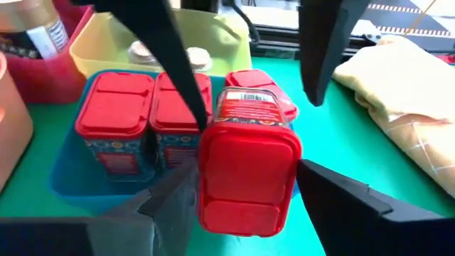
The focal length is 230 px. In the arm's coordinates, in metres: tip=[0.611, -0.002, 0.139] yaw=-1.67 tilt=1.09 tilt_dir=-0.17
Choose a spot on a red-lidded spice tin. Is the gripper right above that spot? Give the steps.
Red-lidded spice tin: at (249, 160)
Spot straight below the gripper: (252, 168)
Error right in the image ≈ -0.002 m
Error up in the image ≈ 0.001 m
Image right, in the arm's axes = (cos(yaw), sin(yaw)) = (cos(-1.67), sin(-1.67)) = (-0.099, -0.995)
Image up, in the arm's axes = (-sin(yaw), cos(yaw)) = (0.995, -0.099)
Move = error right × image right + error up × image up = -0.002 × (-0.099, -0.995) + 0.001 × (0.995, -0.099) = (0.001, 0.002) m
New position = tip + move = (0.611, -0.002) + (0.001, 0.002) = (0.612, 0.000) m
Distance to move = √(0.001² + 0.002²) = 0.002 m
Lined up (within 0.02 m)? 0.002 < 0.02, so yes
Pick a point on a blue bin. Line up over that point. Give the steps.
Blue bin: at (67, 186)
Spot straight below the gripper: (252, 168)
Error right in the image ≈ -0.120 m
Error up in the image ≈ 0.020 m, ignoring height (the point only appears below the landing spot because of the viewpoint)
Image right, in the arm's axes = (cos(yaw), sin(yaw)) = (cos(-1.67), sin(-1.67)) = (-0.099, -0.995)
Image up, in the arm's axes = (-sin(yaw), cos(yaw)) = (0.995, -0.099)
Move = error right × image right + error up × image up = -0.120 × (-0.099, -0.995) + 0.020 × (0.995, -0.099) = (0.032, 0.117) m
New position = tip + move = (0.611, -0.002) + (0.032, 0.117) = (0.643, 0.115) m
Distance to move = √(0.032² + 0.117²) = 0.121 m
Lined up to begin with (within 0.02 m)? 0.121 ≥ 0.02, so no
